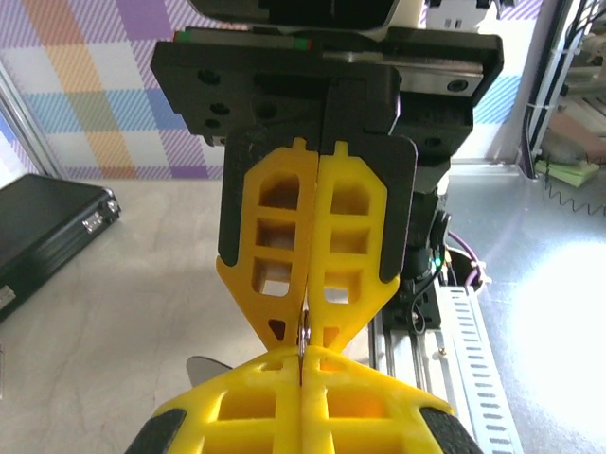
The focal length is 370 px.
Which is nearer in depth, pixel (310, 138) or pixel (344, 434)?
pixel (344, 434)
Please report the distance between the lens and pixel (358, 358).
The depth is 431 mm.
What's the depth of pixel (552, 258) in this frame?
523 mm from the camera.
Estimate the true distance between pixel (344, 434) and pixel (211, 174).
Somewhere around 831 mm.
